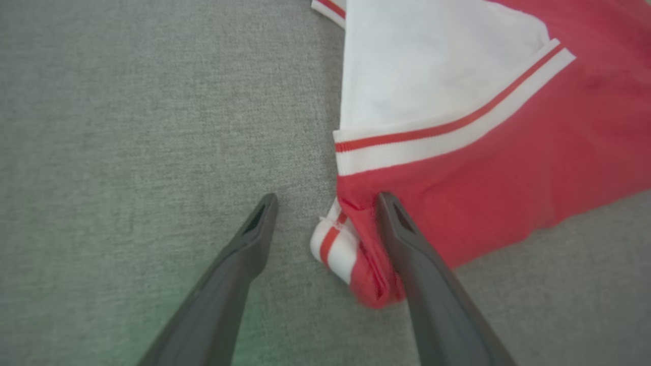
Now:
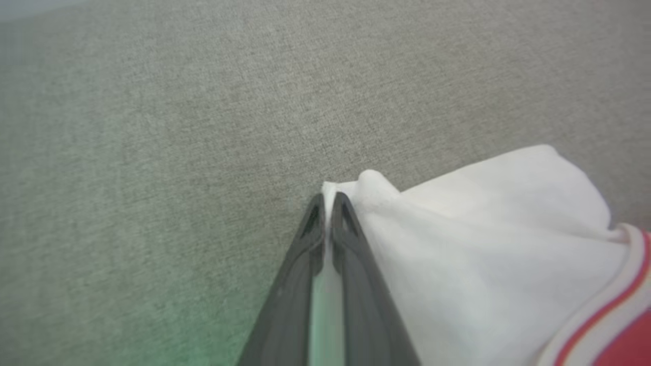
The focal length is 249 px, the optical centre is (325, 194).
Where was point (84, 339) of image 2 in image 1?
out of view
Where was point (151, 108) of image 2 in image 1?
out of view
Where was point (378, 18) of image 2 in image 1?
out of view
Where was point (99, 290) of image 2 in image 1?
out of view
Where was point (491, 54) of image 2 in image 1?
out of view
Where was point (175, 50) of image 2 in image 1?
out of view
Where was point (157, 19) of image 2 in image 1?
out of view
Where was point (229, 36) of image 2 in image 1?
out of view
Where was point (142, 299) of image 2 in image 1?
out of view
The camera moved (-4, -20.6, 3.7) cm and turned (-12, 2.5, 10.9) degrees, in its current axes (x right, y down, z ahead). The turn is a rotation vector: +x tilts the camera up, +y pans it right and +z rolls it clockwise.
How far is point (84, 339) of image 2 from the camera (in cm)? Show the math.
In image 1: out of view, so can't triangulate
Depth ≈ 8.1 cm
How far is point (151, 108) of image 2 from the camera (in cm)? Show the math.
In image 1: out of view, so can't triangulate
Depth ≈ 10.5 cm
